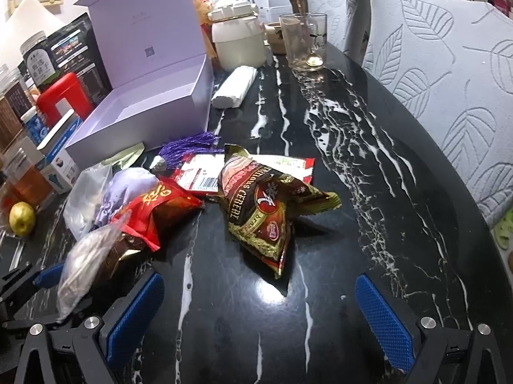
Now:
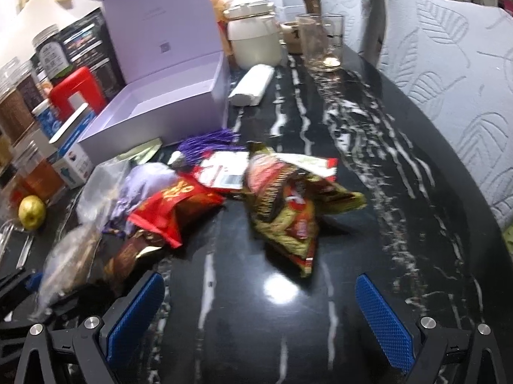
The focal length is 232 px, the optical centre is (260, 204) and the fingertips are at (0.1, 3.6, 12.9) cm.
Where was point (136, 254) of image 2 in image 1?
[118, 257]
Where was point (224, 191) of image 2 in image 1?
[202, 194]
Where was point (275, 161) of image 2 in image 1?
[248, 163]
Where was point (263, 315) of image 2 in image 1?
[239, 316]
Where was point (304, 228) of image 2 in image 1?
[275, 230]
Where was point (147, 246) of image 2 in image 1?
[128, 249]
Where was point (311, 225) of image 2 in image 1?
[283, 226]
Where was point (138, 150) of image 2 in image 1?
[122, 155]
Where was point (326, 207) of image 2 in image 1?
[299, 209]
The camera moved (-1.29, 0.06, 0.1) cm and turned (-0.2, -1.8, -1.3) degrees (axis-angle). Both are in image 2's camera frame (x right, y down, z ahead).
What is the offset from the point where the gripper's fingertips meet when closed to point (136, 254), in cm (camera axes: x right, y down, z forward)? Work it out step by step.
In image 1: (118, 257)
Lens distortion: too large to triangulate
Depth by eye ≈ 17.2 cm
Right of the camera ≈ -10.4 cm
Down from the camera ≈ 4.2 cm
From the fingertips = (right, down, depth) - fingertips = (-10.4, 4.2, 17.2) - (0.1, 3.6, 12.9) = (-10.5, 0.6, 4.3) cm
If I closed now, would that point be between the fingertips? no
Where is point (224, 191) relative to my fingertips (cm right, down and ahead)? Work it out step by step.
In image 1: (202, 194)
Lens distortion: too large to triangulate
Depth by eye ≈ 20.6 cm
Right of the camera = (x - centre x) × depth / focal length = (224 - 260) × 20.6 / 232 = -3.2 cm
Down from the camera = (y - centre y) × depth / focal length = (191 - 204) × 20.6 / 232 = -1.2 cm
From the fingertips = (right, down, depth) - fingertips = (-3.2, -1.2, 20.6) - (0.1, 3.6, 12.9) = (-3.3, -4.8, 7.7) cm
If I closed now, would that point be between the fingertips? no
